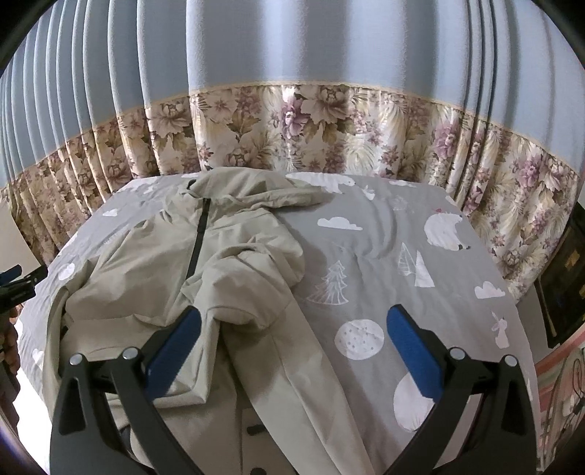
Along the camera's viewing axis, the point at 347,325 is 24.7 cm out.
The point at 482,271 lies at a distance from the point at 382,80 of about 49.4 cm.
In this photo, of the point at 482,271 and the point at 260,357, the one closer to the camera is the point at 260,357.
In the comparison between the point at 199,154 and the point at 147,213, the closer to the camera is the point at 147,213.
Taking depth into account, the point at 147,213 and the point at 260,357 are 44.5 cm apart.
